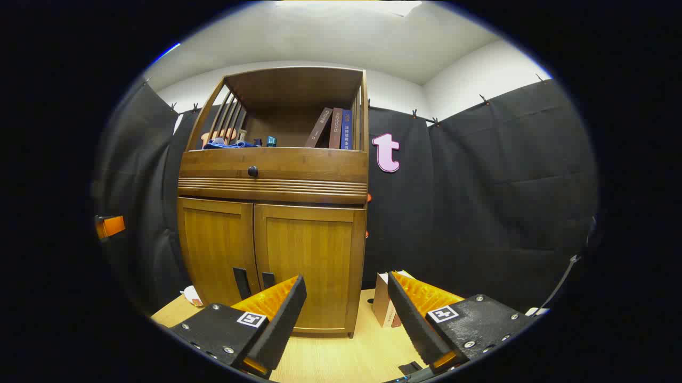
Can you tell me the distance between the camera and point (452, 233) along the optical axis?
3.073 feet

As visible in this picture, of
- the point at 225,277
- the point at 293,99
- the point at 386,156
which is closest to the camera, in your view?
the point at 225,277

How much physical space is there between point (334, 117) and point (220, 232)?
716 mm

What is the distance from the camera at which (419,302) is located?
0.308 ft

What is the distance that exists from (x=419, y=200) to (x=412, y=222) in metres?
0.207

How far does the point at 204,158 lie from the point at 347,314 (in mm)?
714

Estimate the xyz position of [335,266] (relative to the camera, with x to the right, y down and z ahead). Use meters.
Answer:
(-0.016, 0.209, 0.413)

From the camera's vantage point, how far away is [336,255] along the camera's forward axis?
414mm

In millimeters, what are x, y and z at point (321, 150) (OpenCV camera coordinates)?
(-56, -137, 440)

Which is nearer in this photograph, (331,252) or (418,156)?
(331,252)

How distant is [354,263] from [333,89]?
0.840 m

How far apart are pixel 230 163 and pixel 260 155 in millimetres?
98

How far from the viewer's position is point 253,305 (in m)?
0.088

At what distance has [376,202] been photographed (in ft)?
3.714

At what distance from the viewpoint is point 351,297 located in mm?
419

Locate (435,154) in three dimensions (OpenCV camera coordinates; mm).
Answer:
(776, -393, 1238)

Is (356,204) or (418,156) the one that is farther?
(418,156)

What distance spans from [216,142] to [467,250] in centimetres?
143.7

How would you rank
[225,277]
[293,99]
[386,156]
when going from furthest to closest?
[386,156] > [293,99] > [225,277]

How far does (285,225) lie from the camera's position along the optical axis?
0.399m

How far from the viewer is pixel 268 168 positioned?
41.9cm

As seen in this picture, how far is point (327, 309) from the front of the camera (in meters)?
0.409

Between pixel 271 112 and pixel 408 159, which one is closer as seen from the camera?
pixel 271 112
